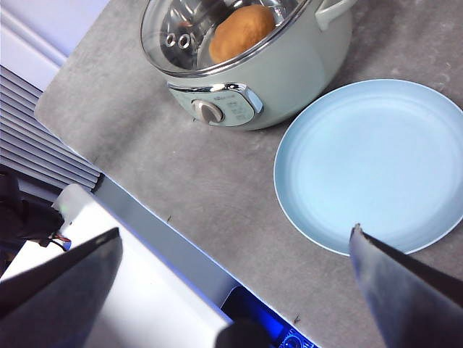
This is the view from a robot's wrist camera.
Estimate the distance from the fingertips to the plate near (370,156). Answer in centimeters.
27.2 cm

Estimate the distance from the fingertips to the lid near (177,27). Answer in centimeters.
39.2 cm

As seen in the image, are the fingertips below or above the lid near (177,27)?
below

